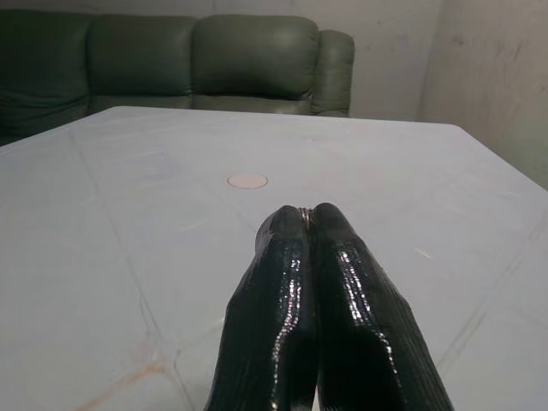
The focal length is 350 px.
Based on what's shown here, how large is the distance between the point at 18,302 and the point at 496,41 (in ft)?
4.085

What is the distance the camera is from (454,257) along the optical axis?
0.939 feet

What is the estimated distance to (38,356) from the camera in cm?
19.1

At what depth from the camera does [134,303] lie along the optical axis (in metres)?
0.229

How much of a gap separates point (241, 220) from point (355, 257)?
268 mm

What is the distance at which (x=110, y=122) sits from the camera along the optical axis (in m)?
0.786

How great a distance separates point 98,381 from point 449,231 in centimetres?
29.9

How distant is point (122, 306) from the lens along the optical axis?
8.91 inches

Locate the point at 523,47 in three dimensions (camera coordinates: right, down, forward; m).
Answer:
(0.628, -0.384, 0.882)

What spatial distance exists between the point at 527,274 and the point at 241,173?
1.012ft

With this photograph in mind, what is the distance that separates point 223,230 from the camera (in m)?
0.313

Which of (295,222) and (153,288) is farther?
(153,288)

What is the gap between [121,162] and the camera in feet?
1.533

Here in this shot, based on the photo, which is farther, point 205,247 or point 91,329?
point 205,247

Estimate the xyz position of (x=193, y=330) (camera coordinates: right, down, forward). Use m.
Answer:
(-0.049, 0.078, 0.210)

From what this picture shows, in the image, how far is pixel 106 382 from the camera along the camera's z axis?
177 mm

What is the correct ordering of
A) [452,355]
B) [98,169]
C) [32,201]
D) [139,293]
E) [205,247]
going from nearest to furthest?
[452,355] < [139,293] < [205,247] < [32,201] < [98,169]

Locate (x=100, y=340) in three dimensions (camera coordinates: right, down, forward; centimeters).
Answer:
(-10.1, 8.2, 20.1)

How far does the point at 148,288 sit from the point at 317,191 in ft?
0.719

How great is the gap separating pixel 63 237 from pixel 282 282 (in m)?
0.295

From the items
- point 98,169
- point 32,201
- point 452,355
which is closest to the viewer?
point 452,355

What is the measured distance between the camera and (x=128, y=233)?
0.306 metres

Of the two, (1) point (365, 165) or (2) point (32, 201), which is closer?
(2) point (32, 201)
